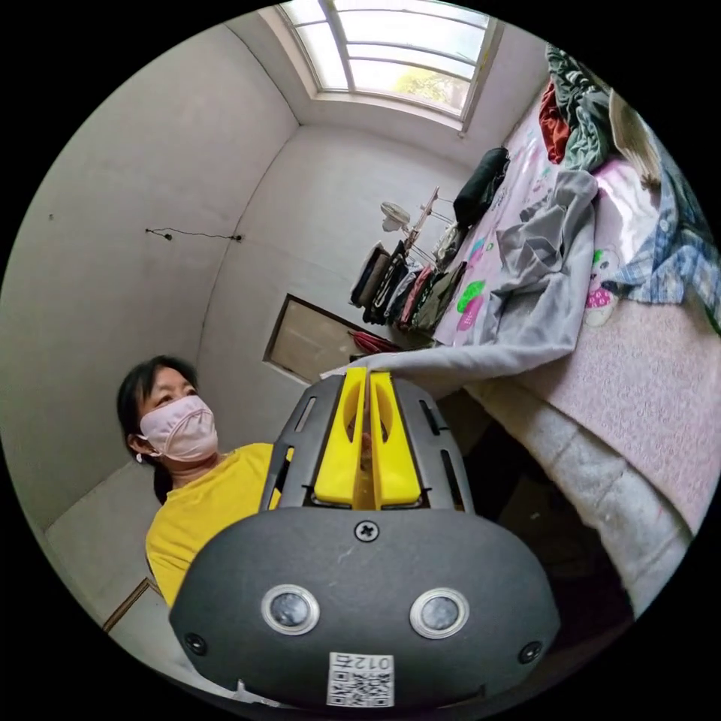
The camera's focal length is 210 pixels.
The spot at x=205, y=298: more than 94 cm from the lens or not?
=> Yes.
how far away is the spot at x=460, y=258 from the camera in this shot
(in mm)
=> Roughly 969 mm.
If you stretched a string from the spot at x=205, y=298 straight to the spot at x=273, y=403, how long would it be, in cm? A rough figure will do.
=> Roughly 159 cm.
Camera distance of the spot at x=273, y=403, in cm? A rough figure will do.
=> Roughly 241 cm.
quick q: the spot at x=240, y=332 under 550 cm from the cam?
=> Yes.
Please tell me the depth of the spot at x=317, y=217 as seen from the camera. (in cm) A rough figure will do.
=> Roughly 184 cm.
